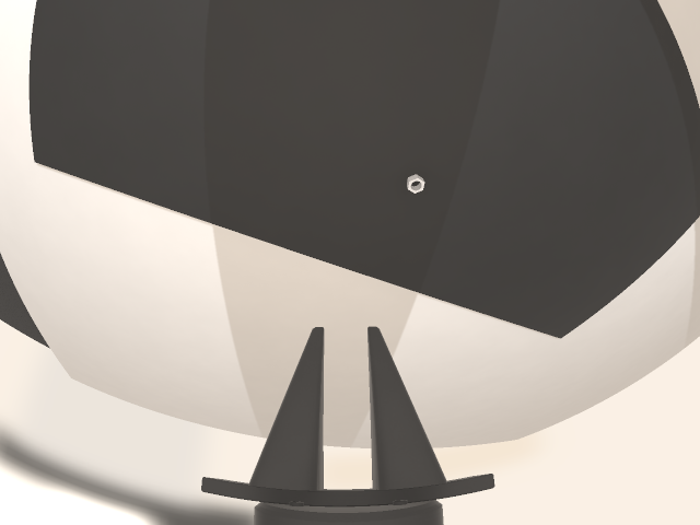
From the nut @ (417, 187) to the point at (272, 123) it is 9.4 cm.
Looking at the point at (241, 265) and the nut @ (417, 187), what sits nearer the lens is the nut @ (417, 187).
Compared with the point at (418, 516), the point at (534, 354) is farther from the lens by 33.6 cm.
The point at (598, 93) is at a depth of 12.5 cm.
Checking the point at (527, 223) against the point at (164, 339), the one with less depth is the point at (527, 223).
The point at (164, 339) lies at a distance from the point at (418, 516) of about 36.2 cm.
